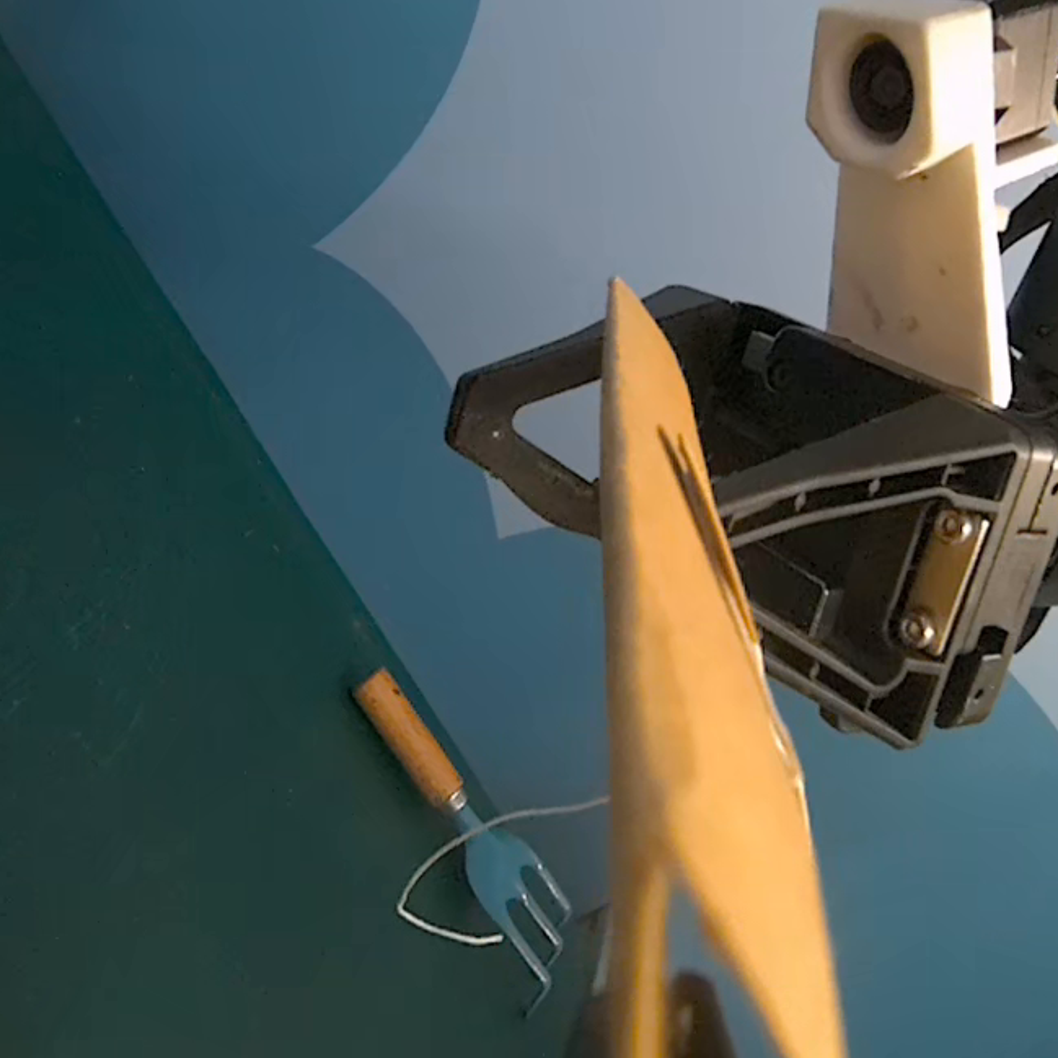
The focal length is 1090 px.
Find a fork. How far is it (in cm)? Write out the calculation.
Pixel: (519, 890)
Opposite edges: (381, 670), (556, 955)
Size in pixels = sqrt((556 - 381)^2 + (955 - 670)^2) = 334 px
Actual size: about 20.0 cm
Depth = focal length * actual size / size in pixels = 1090 * 20.0 / 334 = 65.3 cm
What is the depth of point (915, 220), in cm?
23.8
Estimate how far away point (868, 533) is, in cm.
22.3
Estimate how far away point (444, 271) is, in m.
0.672
